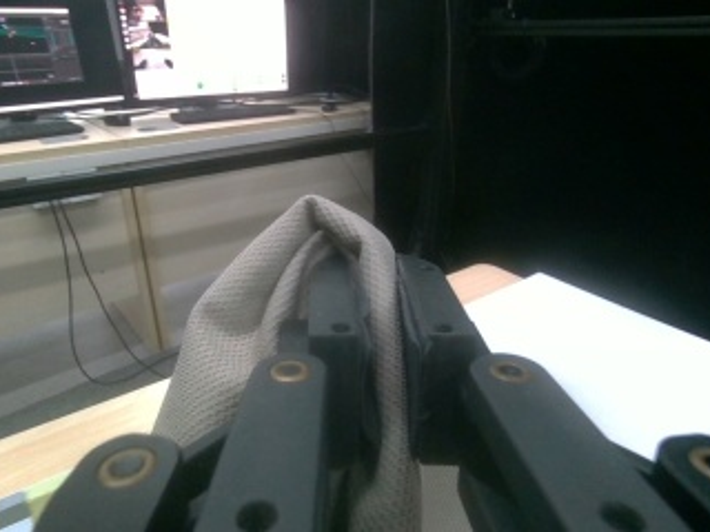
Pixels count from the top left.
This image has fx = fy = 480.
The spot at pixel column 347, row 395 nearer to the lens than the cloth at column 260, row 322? Yep
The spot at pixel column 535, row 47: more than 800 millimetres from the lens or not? Yep
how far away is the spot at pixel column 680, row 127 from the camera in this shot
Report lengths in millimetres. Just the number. 1094
